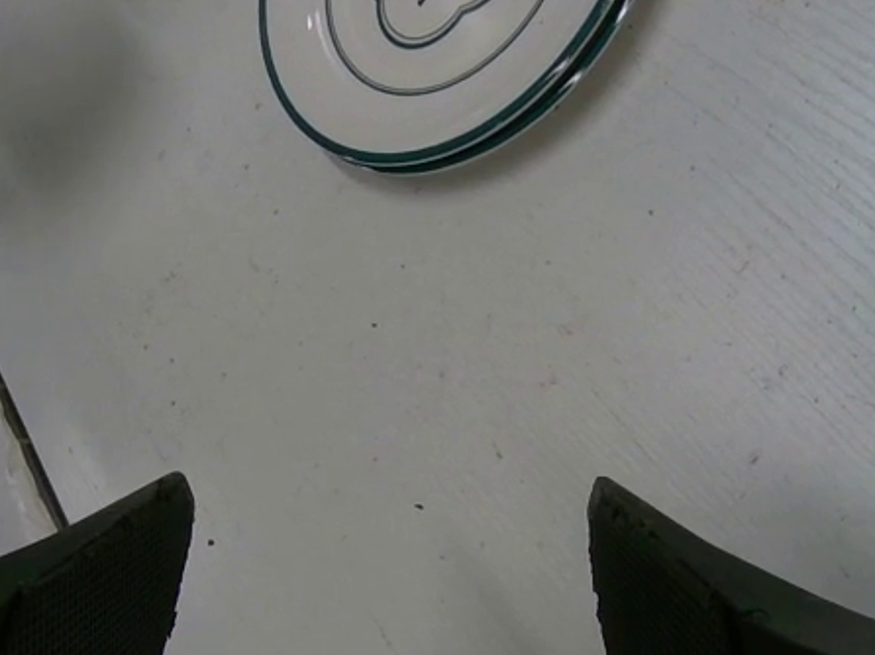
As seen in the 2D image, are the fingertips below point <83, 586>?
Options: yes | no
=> no
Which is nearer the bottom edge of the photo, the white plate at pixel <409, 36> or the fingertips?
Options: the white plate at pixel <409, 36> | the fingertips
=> the fingertips
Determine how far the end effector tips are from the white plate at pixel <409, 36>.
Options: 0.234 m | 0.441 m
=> 0.234 m
